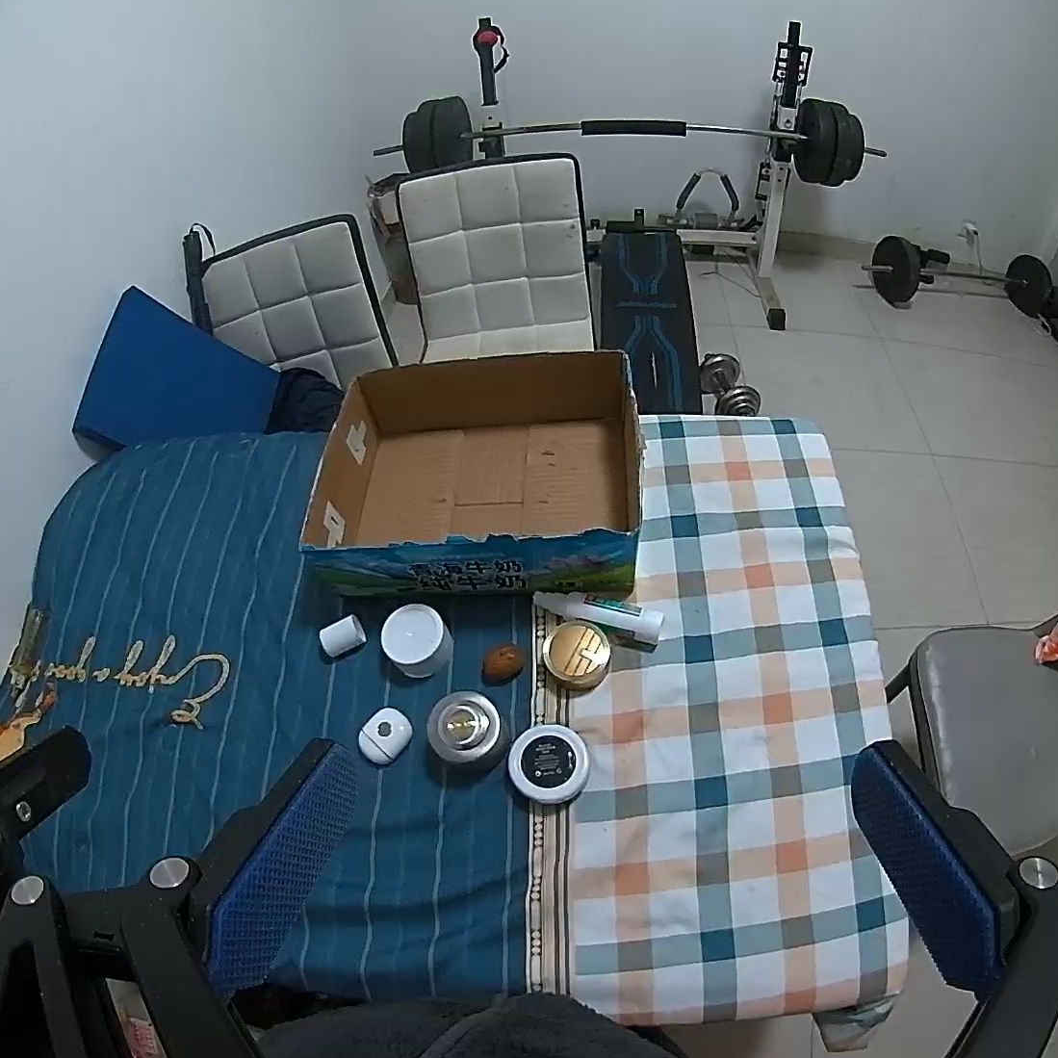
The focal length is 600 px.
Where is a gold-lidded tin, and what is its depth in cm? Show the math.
Position in the image: (577, 655)
Edge pixels: (576, 622), (576, 691)
Span in the image = 691 − 622 = 69 px
Actual span ≈ 6.6 cm
Distance from the camera = focal length × actual span ÷ span in the image = 600 × 6.6 ÷ 69 = 57.4 cm
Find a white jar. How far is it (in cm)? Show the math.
Position in the image: (415, 640)
Edge pixels: (398, 609), (434, 674)
Span in the image = √((434 − 398)² + (674 − 609)²) = 74 px
Actual span ≈ 7.5 cm
Distance from the camera = focal length × actual span ÷ span in the image = 600 × 7.5 ÷ 74 = 60.8 cm
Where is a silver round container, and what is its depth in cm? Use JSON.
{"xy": [464, 731], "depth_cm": 50.1}
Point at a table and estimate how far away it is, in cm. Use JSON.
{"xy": [733, 691], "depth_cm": 55.9}
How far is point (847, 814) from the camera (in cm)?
49.3
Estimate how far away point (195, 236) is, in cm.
86.8
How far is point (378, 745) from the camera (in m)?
0.523
